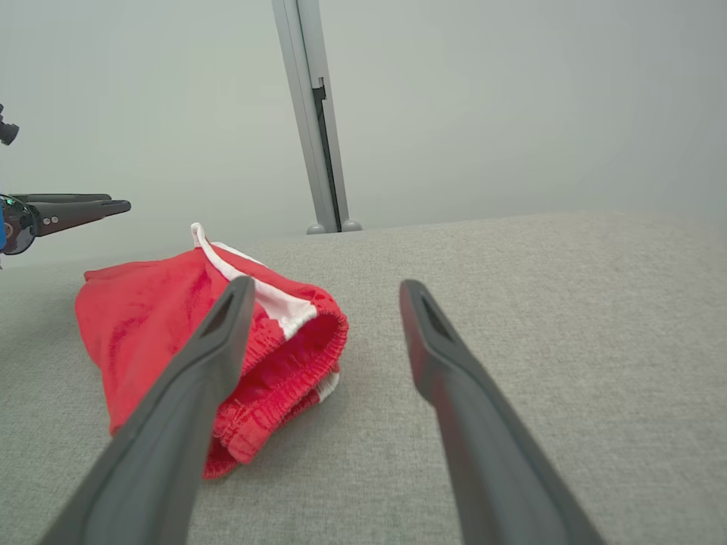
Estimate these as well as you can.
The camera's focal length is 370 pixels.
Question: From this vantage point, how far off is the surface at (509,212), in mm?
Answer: Somewhere near 689 mm.

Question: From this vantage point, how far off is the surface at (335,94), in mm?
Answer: Somewhere near 602 mm.

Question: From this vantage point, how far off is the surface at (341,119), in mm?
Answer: Somewhere near 624 mm.

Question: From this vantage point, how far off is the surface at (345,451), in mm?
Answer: Somewhere near 192 mm.

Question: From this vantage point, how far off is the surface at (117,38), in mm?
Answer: Somewhere near 566 mm.

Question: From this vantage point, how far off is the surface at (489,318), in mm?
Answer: Somewhere near 264 mm.

